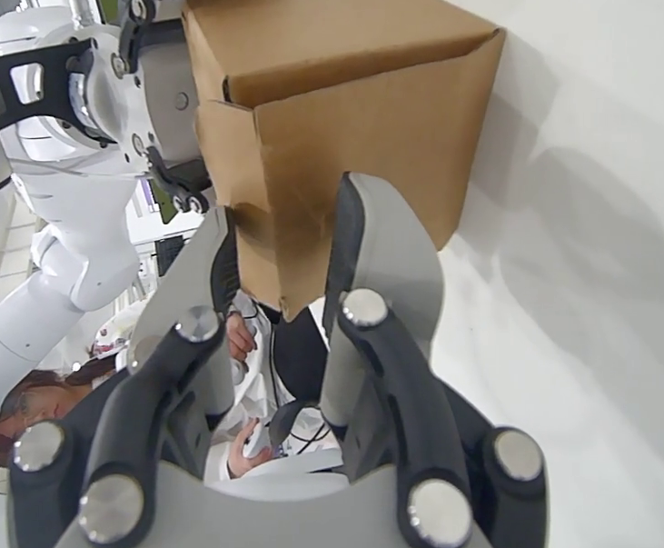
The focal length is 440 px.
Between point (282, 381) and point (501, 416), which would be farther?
point (282, 381)

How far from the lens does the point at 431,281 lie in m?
0.094

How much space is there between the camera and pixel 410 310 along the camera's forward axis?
0.094m

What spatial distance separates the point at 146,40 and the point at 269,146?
4.92 inches

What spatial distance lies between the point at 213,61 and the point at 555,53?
9.1 cm

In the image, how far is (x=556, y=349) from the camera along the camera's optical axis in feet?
0.483

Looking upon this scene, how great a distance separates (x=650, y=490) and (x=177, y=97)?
0.763 ft

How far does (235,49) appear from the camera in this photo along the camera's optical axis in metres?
0.111

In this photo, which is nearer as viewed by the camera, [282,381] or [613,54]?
[613,54]

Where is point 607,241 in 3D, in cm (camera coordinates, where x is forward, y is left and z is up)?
(11.3, -7.0, 0.9)

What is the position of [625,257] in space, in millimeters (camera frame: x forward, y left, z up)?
(110, -72, 4)

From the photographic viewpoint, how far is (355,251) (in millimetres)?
97

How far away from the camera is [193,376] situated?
0.260ft

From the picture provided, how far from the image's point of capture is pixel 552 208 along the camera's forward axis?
127mm

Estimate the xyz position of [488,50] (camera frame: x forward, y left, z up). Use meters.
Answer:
(0.117, -0.044, 0.064)

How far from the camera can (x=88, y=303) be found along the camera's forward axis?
1.709 ft

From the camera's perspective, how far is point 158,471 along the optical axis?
6.5 centimetres

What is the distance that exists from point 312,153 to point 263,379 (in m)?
0.902

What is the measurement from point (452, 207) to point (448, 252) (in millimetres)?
32

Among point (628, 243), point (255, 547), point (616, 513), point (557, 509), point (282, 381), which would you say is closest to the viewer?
point (255, 547)

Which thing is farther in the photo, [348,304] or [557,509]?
[557,509]

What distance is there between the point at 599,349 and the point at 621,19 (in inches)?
3.41

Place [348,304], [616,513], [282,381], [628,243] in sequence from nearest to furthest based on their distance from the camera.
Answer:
[348,304], [628,243], [616,513], [282,381]
